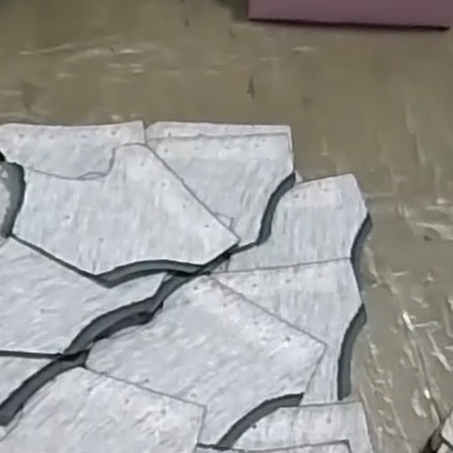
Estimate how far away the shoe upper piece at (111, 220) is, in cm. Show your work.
Edge pixels: (15, 234), (213, 217)
Real size ~ 12.8 cm
Size in the image = sqrt((213 - 15)**2 + (234 - 217)**2) = 199 px
Focal length ~ 730 px
Depth = focal length * real size / size in the image = 730 * 12.8 / 199 = 47.0 cm
